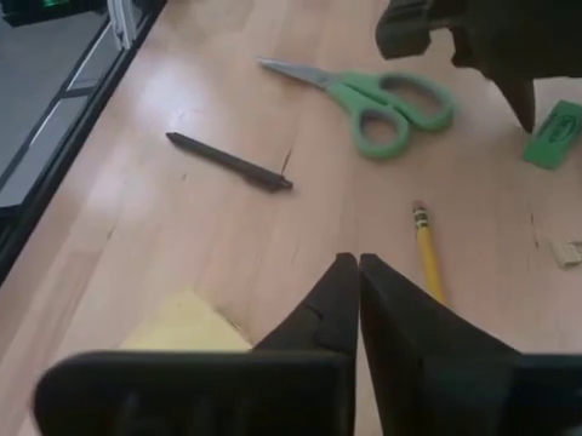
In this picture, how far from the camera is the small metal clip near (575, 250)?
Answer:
7.9 inches
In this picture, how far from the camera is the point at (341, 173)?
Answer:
11.1 inches
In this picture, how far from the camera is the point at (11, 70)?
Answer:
102.3 inches
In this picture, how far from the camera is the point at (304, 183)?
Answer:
11.4 inches
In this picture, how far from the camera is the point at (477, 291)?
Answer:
8.2 inches
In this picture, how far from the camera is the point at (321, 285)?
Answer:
3.4 inches
